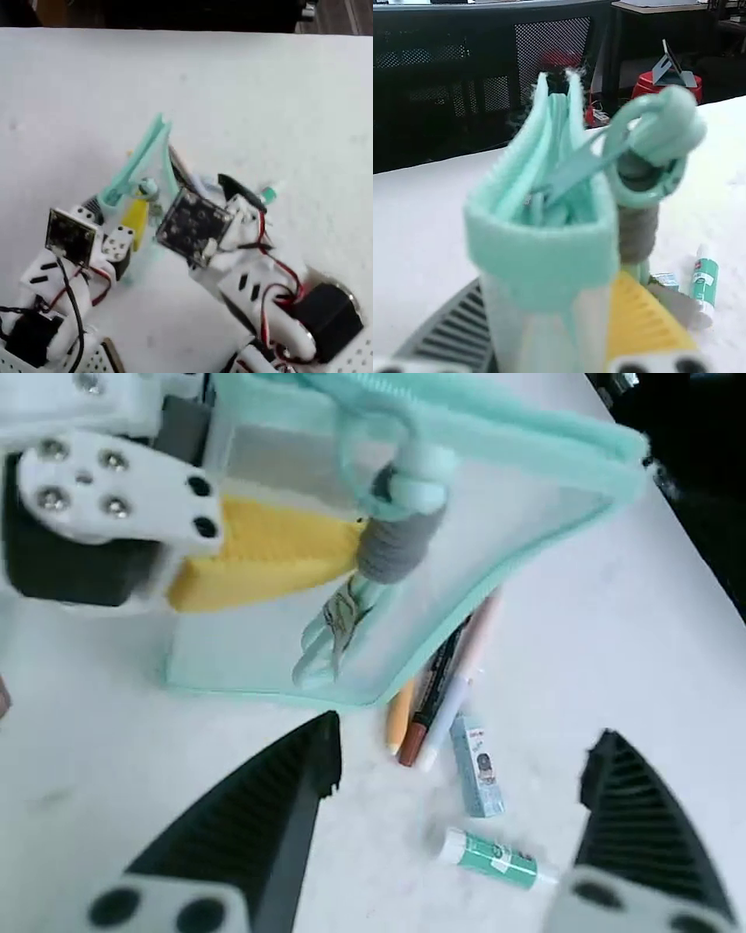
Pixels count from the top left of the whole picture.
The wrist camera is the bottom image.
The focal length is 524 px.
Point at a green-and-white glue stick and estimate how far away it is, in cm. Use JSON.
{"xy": [489, 858], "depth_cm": 29.1}
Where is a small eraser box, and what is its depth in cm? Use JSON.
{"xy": [477, 752], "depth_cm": 32.1}
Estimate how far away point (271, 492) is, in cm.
14.4
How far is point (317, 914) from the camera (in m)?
0.271
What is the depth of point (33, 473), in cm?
8.4
